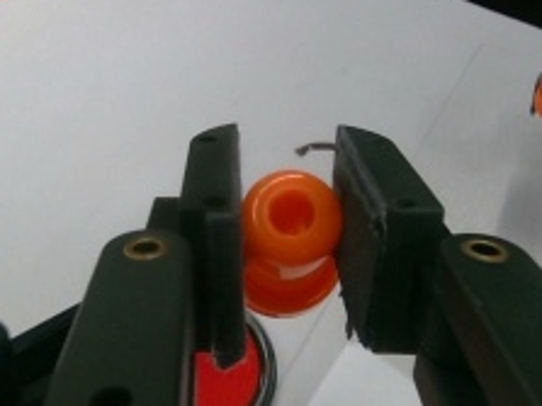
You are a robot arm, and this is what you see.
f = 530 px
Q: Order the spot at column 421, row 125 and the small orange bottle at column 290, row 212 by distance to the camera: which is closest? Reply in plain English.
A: Of the spot at column 421, row 125 and the small orange bottle at column 290, row 212, the shallower in depth is the small orange bottle at column 290, row 212.
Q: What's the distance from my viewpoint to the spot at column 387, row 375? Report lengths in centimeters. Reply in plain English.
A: The camera sees the spot at column 387, row 375 at a depth of 22.4 centimeters.
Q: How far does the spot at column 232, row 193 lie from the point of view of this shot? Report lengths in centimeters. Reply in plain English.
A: The range from the camera to the spot at column 232, row 193 is 8.4 centimeters.
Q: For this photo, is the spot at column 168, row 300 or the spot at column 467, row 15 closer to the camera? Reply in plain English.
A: Between the spot at column 168, row 300 and the spot at column 467, row 15, the one more in the foreground is the spot at column 168, row 300.
